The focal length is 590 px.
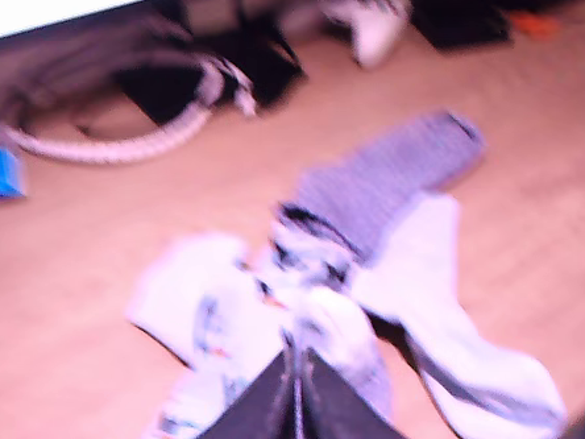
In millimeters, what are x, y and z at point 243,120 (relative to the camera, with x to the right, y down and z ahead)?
(-50, -100, 605)

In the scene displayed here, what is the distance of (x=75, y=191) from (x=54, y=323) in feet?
0.506

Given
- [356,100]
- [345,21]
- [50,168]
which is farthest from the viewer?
[345,21]

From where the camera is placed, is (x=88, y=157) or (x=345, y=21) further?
(x=345, y=21)

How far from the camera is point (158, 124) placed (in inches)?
23.70

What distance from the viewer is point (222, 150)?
56.4cm

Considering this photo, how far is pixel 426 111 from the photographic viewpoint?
0.602m

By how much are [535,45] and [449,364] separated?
0.489 m

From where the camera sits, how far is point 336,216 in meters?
0.470

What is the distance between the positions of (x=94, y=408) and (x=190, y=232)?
16.3 cm

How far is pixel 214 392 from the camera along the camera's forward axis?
34.3 cm

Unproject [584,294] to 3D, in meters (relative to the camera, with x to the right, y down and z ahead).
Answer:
(0.198, 0.051, 0.411)

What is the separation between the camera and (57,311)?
1.361 feet

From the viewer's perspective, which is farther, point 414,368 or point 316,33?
point 316,33

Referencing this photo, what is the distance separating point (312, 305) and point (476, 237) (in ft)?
0.616

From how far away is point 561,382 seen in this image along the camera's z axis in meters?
0.358

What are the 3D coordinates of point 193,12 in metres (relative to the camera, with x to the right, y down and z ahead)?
(-0.122, -0.252, 0.735)

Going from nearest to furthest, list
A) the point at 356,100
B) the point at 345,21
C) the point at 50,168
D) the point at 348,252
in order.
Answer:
the point at 348,252
the point at 50,168
the point at 356,100
the point at 345,21

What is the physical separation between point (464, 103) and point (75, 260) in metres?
0.402

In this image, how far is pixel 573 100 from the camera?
60.2 cm

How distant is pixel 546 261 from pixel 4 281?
0.398 meters

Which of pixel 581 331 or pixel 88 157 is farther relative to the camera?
pixel 88 157

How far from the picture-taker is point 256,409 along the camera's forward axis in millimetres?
101
